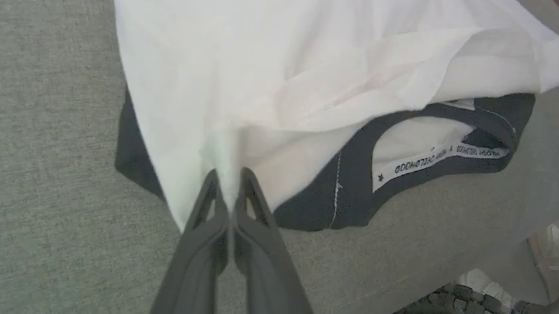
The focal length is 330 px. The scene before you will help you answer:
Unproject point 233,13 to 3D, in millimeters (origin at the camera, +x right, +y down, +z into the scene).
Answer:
(-22, -70, 153)

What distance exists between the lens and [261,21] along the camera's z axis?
0.154 metres

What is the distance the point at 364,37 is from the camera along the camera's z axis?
7.03 inches

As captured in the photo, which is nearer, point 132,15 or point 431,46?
point 132,15

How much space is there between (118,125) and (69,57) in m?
0.040

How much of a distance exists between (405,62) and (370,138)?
4.6cm

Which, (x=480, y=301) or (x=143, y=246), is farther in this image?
(x=480, y=301)

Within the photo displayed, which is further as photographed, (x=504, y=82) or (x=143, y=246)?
(x=504, y=82)

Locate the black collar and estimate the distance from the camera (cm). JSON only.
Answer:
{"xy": [350, 198], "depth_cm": 18.0}

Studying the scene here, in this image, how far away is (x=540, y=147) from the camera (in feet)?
1.023

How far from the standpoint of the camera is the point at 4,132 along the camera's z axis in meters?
0.118

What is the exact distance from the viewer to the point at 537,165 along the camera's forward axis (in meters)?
0.306

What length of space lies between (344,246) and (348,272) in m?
0.014

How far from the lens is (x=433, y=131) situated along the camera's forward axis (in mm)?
224

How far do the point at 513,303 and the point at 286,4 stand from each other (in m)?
0.639

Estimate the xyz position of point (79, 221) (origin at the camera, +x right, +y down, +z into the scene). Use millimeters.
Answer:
(-80, 27, 125)

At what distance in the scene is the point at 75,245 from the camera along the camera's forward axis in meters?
0.123

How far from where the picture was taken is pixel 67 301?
12.0 cm
